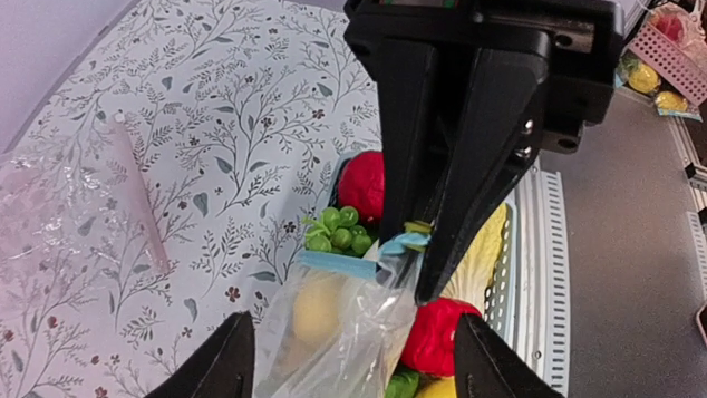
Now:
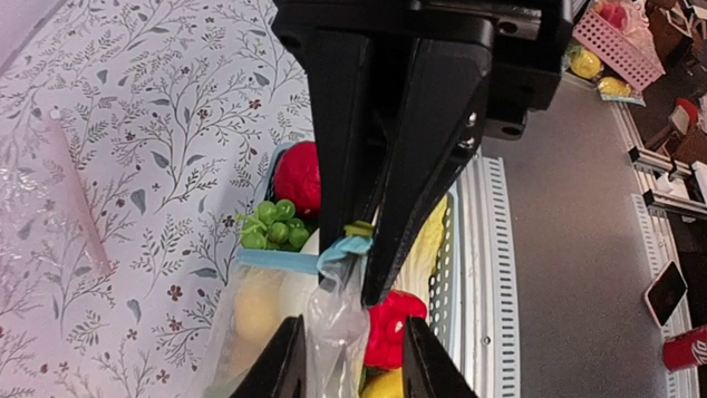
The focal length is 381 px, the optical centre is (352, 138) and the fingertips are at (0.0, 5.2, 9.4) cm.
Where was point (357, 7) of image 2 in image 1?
[424, 18]
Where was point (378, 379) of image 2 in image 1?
[430, 386]
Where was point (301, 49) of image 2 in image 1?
[371, 57]
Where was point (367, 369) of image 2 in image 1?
[419, 377]
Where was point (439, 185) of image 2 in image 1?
[497, 190]
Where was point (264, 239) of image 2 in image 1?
[329, 243]
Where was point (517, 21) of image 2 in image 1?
[573, 34]
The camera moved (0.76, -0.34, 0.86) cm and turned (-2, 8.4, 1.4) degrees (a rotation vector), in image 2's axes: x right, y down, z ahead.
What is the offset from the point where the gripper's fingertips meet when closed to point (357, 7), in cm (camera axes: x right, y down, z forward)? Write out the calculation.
Same point in image 1: (424, 18)
Lens distortion: too large to triangulate
Estimated depth: about 10.9 cm
Right of the camera: about 0.1 cm
Down from the camera: about -3.9 cm
Offset = (right, down, depth) - fingertips = (0.1, -3.9, 10.9) - (0.0, 5.2, 9.4) = (0.1, -9.1, 1.5) cm
Between the fingers? no
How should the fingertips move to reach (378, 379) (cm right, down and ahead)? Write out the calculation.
Same point in image 1: (430, 386)
Lens distortion: too large to triangulate
Estimated depth: about 28.1 cm
Right of the camera: about 2.2 cm
Down from the camera: about 20.6 cm
Offset = (right, down, depth) - fingertips = (2.2, 20.6, 28.1) - (0.0, 5.2, 9.4) = (2.2, 15.4, 18.7) cm
Between the fingers? no
